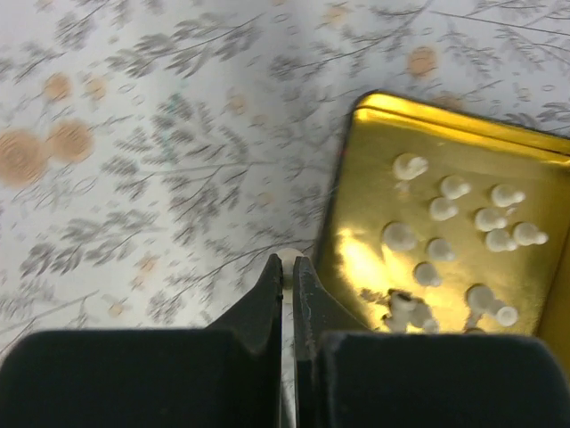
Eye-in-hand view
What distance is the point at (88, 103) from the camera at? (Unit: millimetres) 270 millimetres.
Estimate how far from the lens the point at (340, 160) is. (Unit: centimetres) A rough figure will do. 26 centimetres.
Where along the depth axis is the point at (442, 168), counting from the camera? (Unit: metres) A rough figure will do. 0.26 metres.
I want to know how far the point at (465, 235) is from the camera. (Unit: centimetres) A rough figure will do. 26 centimetres.
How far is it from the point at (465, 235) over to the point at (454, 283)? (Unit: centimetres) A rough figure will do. 3 centimetres.
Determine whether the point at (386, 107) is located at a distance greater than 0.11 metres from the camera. Yes.
